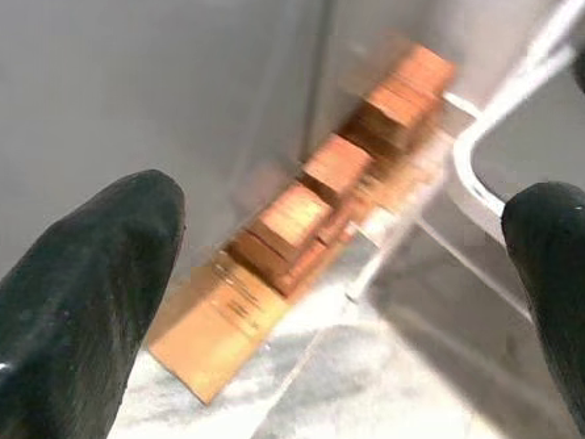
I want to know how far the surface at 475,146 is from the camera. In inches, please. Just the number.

21.6

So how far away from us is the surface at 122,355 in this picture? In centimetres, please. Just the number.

7.8

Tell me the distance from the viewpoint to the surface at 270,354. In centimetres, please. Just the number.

83.7

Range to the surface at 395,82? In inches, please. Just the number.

33.1

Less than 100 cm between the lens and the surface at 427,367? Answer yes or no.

yes

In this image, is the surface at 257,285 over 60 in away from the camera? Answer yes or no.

no

